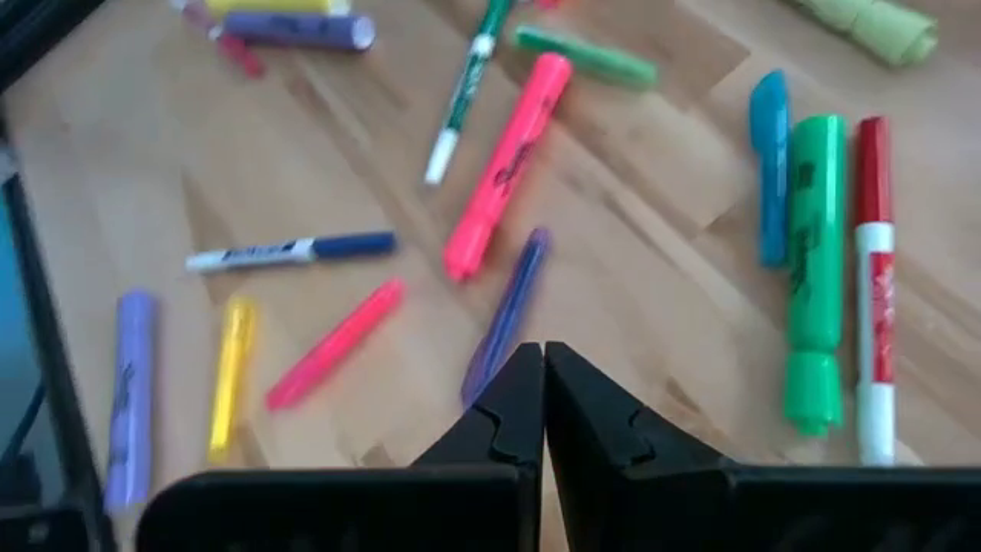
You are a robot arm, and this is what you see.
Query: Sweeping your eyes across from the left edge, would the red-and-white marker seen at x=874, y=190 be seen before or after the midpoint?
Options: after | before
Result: after
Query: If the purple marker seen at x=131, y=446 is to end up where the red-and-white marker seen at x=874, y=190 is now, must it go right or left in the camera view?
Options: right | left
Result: right
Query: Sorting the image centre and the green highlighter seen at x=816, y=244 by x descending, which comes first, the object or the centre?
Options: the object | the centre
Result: the object
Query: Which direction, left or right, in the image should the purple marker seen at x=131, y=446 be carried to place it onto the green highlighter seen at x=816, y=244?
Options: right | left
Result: right
